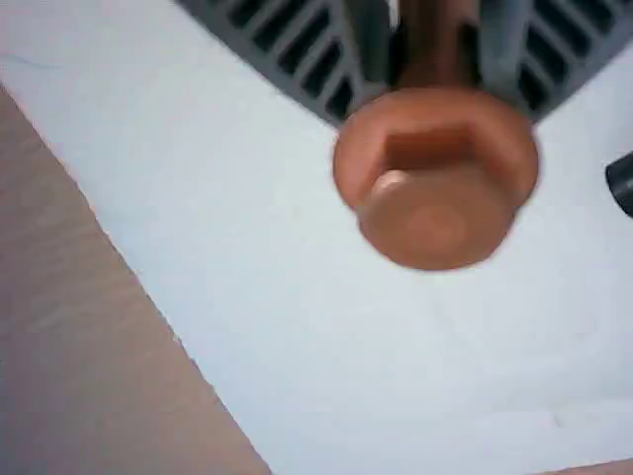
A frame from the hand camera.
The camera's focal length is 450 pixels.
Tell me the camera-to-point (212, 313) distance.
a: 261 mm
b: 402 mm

a

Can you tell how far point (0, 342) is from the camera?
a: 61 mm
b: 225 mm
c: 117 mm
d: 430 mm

b

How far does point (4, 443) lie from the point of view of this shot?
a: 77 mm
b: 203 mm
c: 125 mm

b

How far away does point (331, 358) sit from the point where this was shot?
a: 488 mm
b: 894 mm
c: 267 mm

c

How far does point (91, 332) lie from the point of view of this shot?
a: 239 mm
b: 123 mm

a

